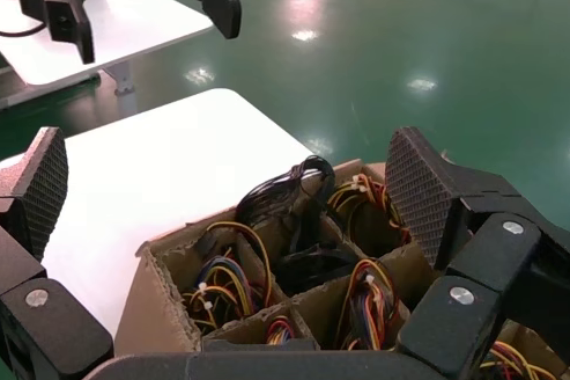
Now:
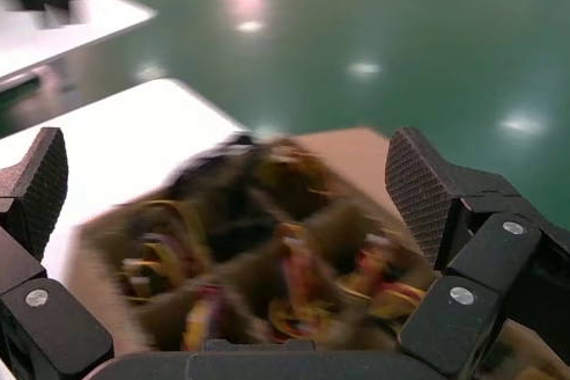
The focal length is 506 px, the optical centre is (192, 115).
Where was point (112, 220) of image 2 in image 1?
[178, 239]
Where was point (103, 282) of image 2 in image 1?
[172, 303]
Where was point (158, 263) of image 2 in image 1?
[229, 289]
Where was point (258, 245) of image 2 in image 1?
[329, 277]
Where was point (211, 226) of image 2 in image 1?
[281, 254]
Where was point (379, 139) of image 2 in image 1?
hidden
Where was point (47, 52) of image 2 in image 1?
[109, 56]
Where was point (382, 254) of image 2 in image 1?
hidden
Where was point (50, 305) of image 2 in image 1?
on the gripper
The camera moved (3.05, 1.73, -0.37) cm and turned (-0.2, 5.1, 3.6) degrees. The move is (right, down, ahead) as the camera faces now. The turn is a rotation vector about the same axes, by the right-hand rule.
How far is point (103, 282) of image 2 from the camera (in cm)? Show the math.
Same point in image 1: (172, 303)
Lens distortion: small
With the camera's turn undone = (172, 303) rotated by (0.2, -5.1, -3.6) degrees = (139, 305)
Parallax in x = 139 − 103 = 36 px
Pixels from centre = 139 − 192 = -53 px
Depth = (focal length × move right − pixels from centre × move ahead) ÷ parallax = (506 × 3.05 − (-53) × (-0.37)) ÷ 36 = (1543.3 − 19.61) ÷ 36 = 1523.69 ÷ 36 = 42.3 cm
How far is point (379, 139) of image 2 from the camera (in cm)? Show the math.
Same point in image 1: hidden, so can't triangulate
Depth by eye ≈ 58.1 cm
